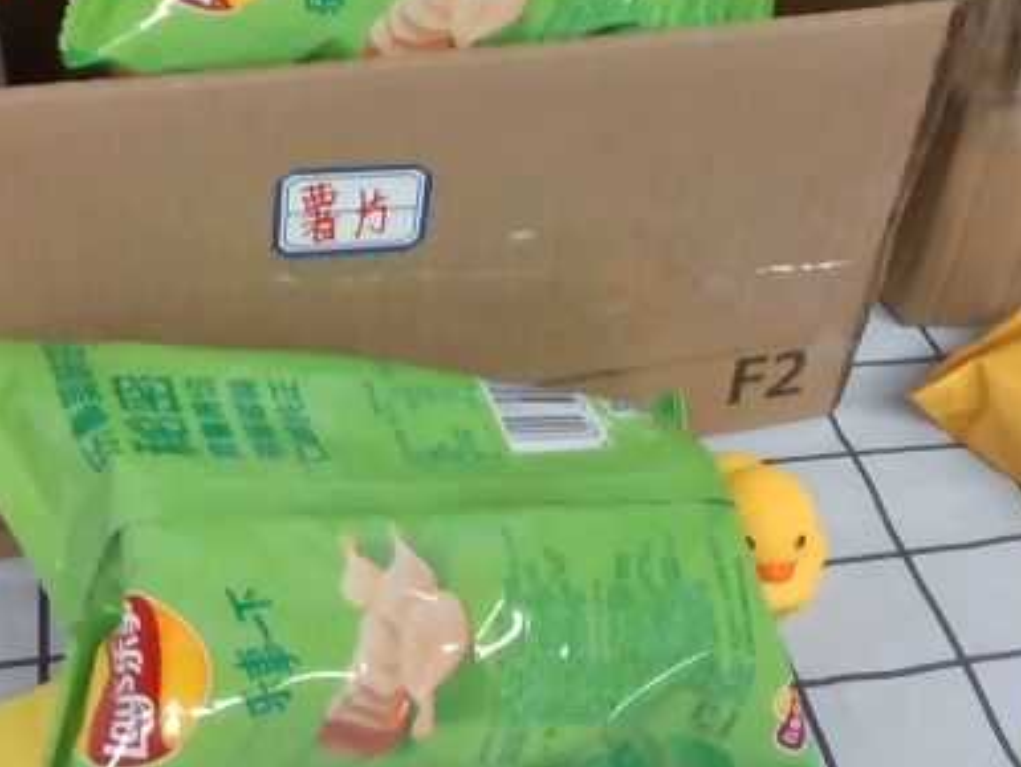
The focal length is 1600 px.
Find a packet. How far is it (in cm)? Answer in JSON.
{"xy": [359, 587], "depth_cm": 34.2}
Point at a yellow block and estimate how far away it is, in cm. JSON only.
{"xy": [3, 739], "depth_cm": 36.2}
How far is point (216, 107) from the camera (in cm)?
36.2
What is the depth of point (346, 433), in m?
0.379
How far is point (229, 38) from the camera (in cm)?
36.2
